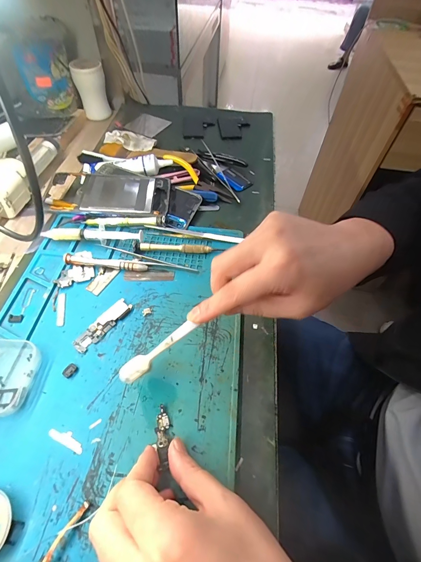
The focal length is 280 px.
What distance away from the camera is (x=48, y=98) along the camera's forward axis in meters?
0.467

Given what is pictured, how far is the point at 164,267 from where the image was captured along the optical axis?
1.066ft

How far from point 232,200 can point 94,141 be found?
27.8 centimetres

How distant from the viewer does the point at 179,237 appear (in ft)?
1.172

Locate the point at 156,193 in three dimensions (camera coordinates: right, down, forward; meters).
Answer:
(-0.076, -0.121, 0.387)

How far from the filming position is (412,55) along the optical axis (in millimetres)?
707

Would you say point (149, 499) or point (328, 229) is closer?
point (149, 499)

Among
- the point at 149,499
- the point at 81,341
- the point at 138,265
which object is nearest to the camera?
the point at 149,499

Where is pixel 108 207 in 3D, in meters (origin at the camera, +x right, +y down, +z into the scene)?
(-0.133, -0.096, 0.362)

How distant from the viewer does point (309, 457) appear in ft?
1.337

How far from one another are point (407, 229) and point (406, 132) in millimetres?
500

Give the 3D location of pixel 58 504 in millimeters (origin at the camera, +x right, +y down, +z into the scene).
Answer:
(-111, 163, 203)

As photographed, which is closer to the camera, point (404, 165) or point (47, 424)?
point (47, 424)

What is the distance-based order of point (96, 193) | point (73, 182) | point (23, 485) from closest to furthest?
point (23, 485) < point (96, 193) < point (73, 182)

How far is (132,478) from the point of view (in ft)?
0.587

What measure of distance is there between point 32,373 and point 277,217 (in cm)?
25.4

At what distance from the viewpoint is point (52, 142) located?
41.8cm

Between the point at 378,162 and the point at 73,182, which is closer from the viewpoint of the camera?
the point at 73,182

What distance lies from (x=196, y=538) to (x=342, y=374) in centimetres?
42.2

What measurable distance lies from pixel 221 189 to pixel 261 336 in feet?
0.763

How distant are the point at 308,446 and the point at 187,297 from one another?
307 millimetres

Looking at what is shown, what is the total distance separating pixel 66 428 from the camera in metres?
0.231

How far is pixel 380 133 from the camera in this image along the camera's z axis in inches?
29.46
